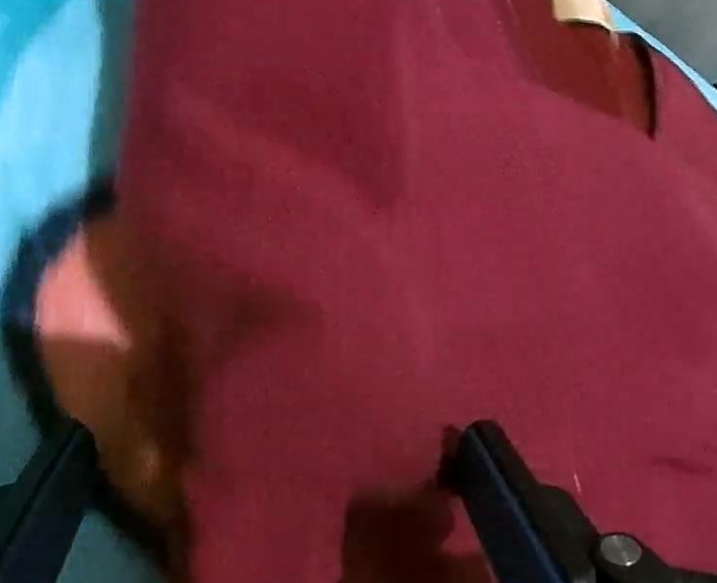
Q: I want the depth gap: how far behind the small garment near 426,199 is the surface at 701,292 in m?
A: around 0.064 metres
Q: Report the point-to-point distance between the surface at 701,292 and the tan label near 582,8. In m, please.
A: around 0.130 metres
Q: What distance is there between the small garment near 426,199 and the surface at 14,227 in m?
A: around 0.093 metres
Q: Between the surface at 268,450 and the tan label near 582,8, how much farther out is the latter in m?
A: around 0.128 metres
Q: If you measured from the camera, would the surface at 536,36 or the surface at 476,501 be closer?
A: the surface at 476,501
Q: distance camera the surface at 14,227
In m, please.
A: around 0.113 metres
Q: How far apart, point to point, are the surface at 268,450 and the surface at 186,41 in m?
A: around 0.081 metres
